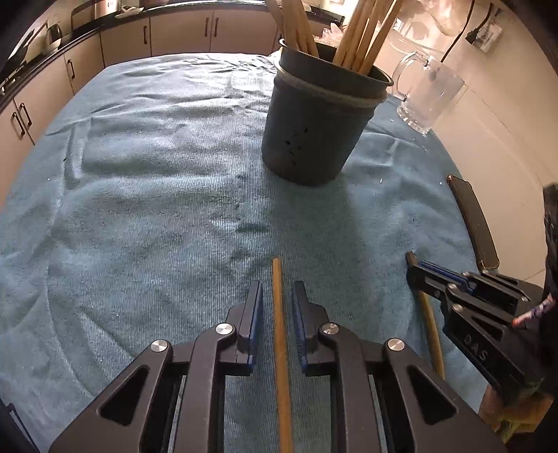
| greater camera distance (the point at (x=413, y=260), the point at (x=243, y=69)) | The point at (x=243, y=69). |
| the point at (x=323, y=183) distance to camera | 18.0 cm. |
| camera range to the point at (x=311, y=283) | 14.1 cm. |
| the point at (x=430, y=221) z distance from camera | 20.3 cm. |
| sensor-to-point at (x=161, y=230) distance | 13.2 cm. |
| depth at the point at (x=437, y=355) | 12.5 cm. |
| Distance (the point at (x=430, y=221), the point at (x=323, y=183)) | 14.4 cm. |
